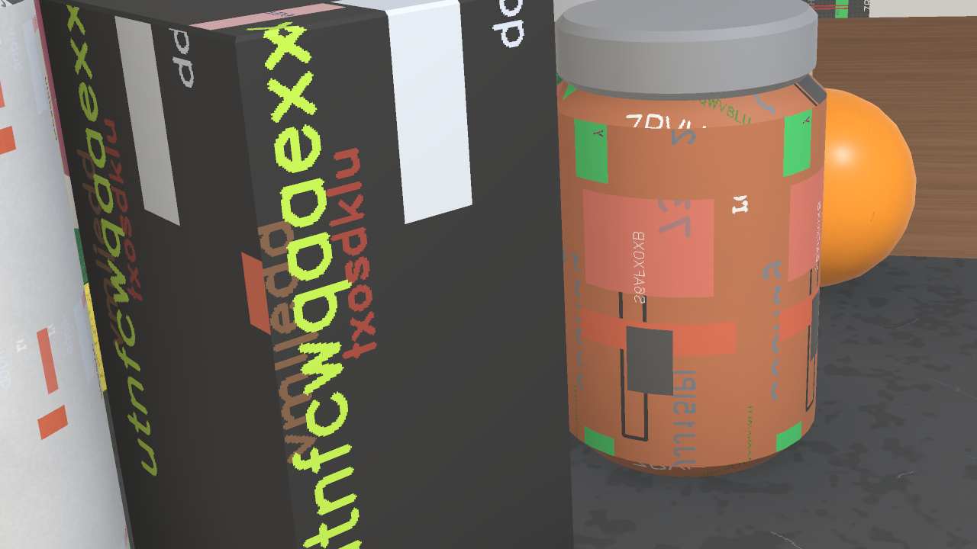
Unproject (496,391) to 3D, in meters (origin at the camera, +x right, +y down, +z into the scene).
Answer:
(0.002, 0.022, 0.243)

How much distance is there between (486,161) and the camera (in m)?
0.228

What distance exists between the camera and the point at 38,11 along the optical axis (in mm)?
432

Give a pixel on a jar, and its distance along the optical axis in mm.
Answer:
[691,229], 284 mm

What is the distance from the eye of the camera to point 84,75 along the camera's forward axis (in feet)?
0.796

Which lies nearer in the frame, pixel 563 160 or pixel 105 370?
pixel 105 370

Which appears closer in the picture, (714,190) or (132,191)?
(132,191)

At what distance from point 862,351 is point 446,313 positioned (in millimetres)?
185

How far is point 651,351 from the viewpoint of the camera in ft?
0.974

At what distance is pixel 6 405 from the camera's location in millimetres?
238

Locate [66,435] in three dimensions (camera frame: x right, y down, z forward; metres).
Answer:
(-0.082, 0.031, 0.250)

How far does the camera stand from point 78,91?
247 mm

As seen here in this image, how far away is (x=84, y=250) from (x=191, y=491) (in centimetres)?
5.5

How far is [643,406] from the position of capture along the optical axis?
303 mm

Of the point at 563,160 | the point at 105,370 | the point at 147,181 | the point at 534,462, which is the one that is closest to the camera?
the point at 147,181

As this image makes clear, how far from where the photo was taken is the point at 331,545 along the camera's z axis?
8.93 inches

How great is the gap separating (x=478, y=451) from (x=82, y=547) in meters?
0.083
